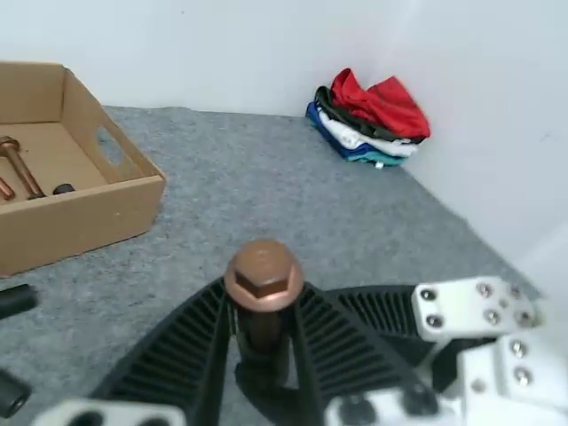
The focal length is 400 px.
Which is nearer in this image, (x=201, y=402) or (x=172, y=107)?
(x=201, y=402)

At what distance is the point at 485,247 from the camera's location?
2.152 ft

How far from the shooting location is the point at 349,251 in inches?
19.38

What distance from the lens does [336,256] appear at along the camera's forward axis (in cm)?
47.2

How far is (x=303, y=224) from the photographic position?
492 millimetres

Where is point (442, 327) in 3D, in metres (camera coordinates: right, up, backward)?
(0.054, -0.038, -0.135)

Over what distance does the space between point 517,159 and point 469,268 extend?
19.1 centimetres

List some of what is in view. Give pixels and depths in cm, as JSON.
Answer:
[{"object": "upright bolt", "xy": [263, 273], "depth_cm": 10.3}]

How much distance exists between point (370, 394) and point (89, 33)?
1.613 ft

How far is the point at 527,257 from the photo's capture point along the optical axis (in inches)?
24.79

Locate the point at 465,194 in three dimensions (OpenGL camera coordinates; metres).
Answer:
(0.314, 0.032, -0.690)

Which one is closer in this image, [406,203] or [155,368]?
[155,368]

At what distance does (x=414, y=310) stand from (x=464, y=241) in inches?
21.65

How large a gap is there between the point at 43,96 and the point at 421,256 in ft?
1.61

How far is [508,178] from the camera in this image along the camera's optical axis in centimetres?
63.2

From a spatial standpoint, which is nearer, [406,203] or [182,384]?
[182,384]

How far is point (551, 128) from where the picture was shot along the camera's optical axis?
57.8cm

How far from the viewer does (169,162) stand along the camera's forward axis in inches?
18.55
